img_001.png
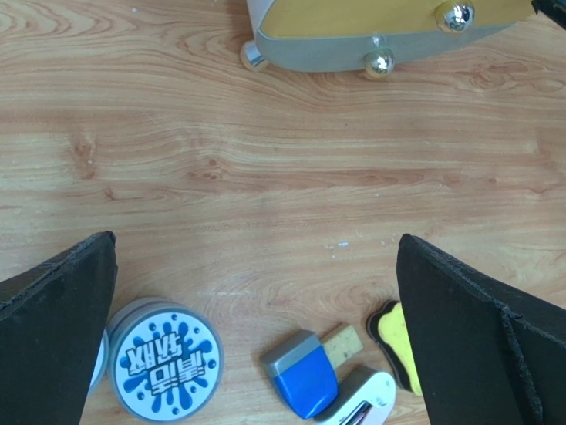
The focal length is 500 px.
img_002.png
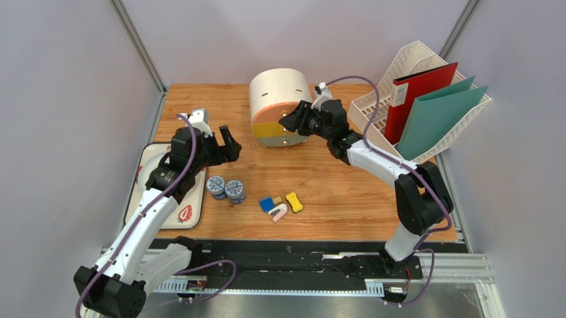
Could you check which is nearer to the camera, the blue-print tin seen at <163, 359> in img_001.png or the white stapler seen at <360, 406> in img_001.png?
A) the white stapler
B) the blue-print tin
B)
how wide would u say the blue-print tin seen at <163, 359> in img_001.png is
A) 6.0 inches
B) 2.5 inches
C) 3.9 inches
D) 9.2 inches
B)
